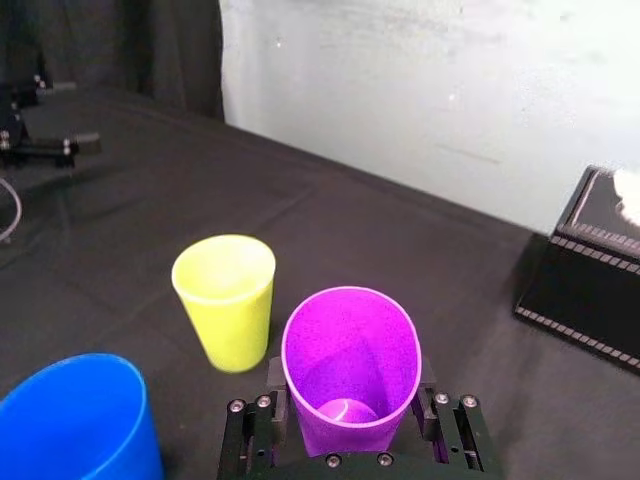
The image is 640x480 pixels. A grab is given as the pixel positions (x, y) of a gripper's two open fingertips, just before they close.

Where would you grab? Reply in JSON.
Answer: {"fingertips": [[164, 309], [290, 286]]}

